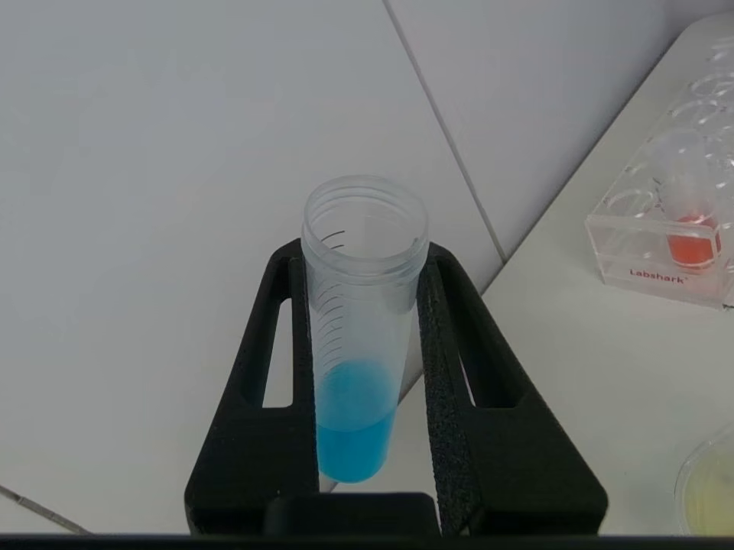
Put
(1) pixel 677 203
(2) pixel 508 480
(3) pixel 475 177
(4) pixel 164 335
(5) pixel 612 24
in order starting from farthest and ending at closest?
(5) pixel 612 24
(3) pixel 475 177
(1) pixel 677 203
(4) pixel 164 335
(2) pixel 508 480

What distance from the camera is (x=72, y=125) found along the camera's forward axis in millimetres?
259

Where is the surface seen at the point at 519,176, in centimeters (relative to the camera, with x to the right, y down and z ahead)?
(15.4, -10.1, 51.9)

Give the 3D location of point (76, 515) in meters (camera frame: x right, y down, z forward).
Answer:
(-0.182, 0.151, 0.290)

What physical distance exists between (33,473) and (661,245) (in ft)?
1.44

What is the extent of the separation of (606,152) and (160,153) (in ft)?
1.55

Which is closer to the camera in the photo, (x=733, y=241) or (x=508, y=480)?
(x=508, y=480)

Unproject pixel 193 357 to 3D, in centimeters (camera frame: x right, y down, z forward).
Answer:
(-11.8, 5.6, 32.5)

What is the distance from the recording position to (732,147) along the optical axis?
0.38m

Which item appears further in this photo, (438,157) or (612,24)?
(612,24)

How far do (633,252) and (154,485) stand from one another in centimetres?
38.5

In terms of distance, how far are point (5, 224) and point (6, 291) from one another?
3.6cm

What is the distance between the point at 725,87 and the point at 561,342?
0.25m

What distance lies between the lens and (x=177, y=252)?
30.6cm

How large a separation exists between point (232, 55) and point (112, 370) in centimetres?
21.5

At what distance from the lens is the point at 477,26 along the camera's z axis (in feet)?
1.44

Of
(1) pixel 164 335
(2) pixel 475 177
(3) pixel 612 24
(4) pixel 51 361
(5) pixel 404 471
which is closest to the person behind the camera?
(4) pixel 51 361

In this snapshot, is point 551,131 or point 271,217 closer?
point 271,217

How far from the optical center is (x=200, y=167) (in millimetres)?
308

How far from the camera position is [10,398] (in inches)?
10.11

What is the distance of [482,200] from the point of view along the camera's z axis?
1.610 feet

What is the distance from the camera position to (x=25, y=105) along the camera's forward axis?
243mm

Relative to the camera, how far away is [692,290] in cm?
38.2
